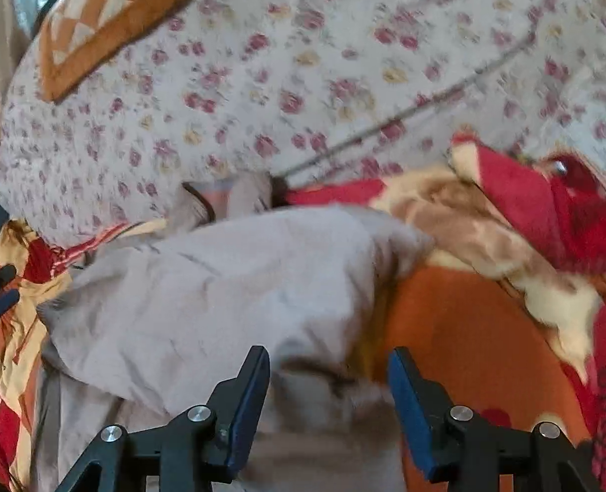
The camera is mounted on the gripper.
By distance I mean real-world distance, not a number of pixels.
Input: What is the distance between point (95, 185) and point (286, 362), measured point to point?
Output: 50.1 cm.
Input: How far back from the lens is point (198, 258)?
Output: 25.2 cm.
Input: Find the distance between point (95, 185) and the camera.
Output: 45.0 cm.
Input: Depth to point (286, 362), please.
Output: 14.8 cm.
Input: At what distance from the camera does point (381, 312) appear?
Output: 20.8 cm.
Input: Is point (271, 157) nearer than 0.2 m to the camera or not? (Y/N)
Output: N.
